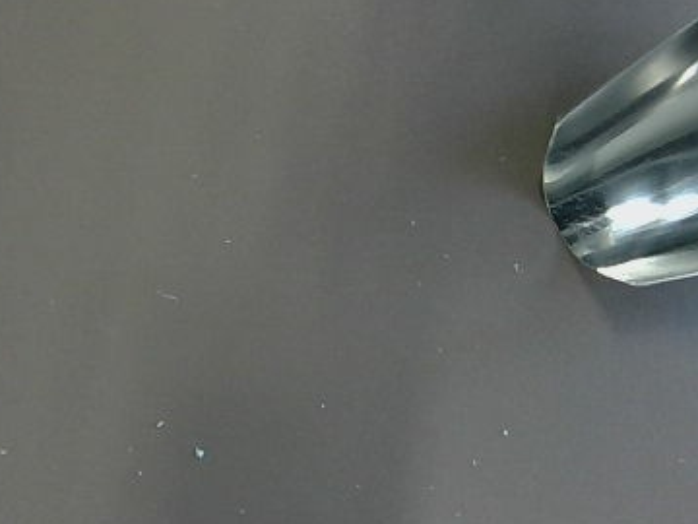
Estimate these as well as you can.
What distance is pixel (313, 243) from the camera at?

35.8 centimetres.

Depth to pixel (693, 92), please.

32.6 centimetres.

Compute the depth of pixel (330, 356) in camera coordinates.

35.3 centimetres.

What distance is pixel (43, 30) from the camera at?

37.6 centimetres.

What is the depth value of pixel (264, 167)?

36.2 centimetres.

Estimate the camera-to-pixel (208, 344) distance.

35.8 centimetres.

